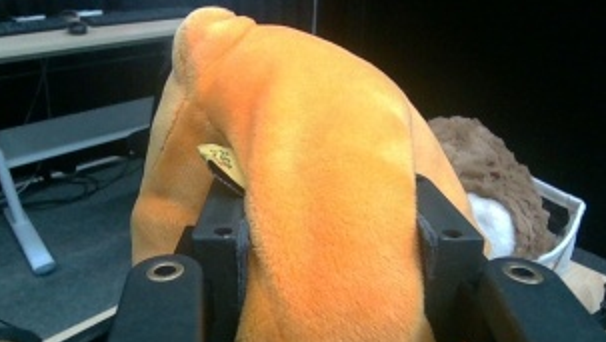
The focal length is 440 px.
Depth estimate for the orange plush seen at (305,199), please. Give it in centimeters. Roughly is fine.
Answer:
8 centimeters
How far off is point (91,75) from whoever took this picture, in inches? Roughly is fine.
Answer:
71 inches
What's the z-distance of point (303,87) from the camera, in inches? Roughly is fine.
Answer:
4 inches
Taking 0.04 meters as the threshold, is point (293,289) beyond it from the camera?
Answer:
Yep
